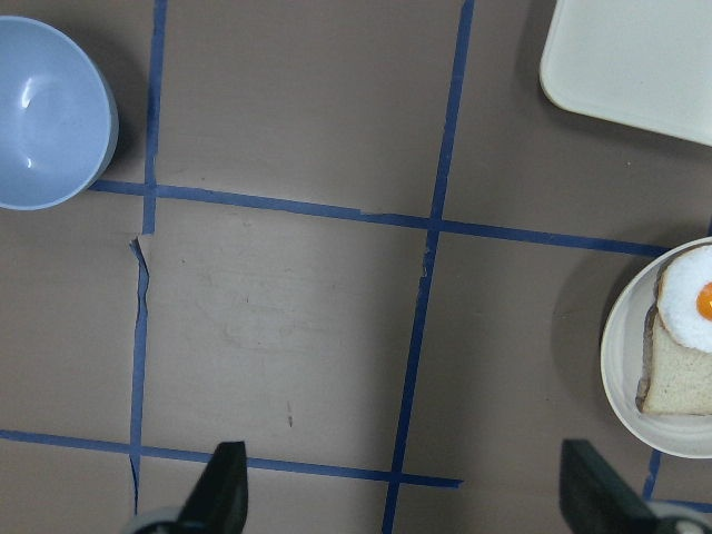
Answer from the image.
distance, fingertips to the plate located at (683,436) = 42 centimeters
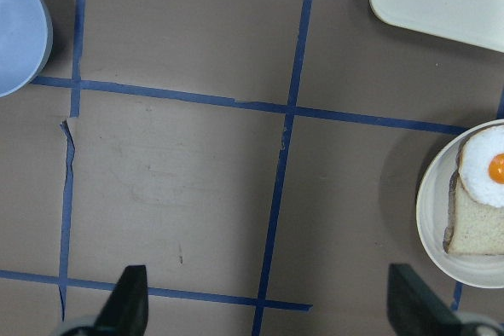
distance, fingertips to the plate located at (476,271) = 42 centimeters
